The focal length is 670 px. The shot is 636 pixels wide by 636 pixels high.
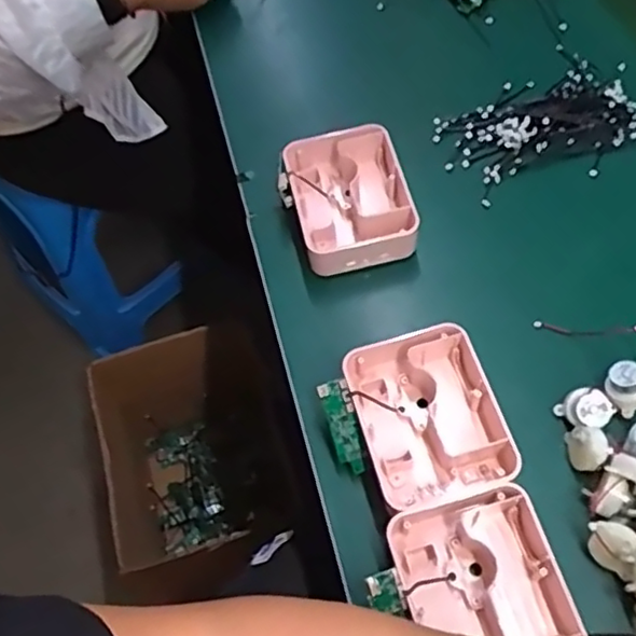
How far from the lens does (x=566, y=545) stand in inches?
18.52

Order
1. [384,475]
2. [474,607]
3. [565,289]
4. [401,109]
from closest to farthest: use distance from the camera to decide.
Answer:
[474,607] < [384,475] < [565,289] < [401,109]

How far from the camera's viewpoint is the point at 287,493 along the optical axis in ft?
3.711

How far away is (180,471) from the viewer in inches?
47.87

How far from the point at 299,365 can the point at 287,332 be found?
3.4 centimetres

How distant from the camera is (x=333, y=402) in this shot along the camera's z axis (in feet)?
1.666

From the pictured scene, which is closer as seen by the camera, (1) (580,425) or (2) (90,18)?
(1) (580,425)

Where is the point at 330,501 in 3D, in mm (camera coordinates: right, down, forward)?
(10, 142, 522)

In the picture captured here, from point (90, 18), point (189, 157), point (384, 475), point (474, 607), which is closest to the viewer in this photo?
point (474, 607)

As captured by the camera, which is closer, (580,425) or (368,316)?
(580,425)

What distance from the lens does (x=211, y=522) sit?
3.817 feet

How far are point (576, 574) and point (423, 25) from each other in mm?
602

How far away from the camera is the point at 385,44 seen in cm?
81.0

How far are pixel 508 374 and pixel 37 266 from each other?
1004 mm

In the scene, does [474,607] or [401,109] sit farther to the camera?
[401,109]

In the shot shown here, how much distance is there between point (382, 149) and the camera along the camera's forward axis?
627mm

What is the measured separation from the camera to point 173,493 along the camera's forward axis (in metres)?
1.202

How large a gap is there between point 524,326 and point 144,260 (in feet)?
2.749

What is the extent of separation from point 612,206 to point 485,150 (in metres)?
0.127

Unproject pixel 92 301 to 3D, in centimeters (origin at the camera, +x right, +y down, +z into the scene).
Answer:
(-43.2, -3.2, 128.8)

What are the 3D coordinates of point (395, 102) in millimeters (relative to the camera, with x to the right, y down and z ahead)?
(97, -270, 844)

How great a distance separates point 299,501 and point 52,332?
2.094 feet

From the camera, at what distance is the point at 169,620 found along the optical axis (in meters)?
0.335
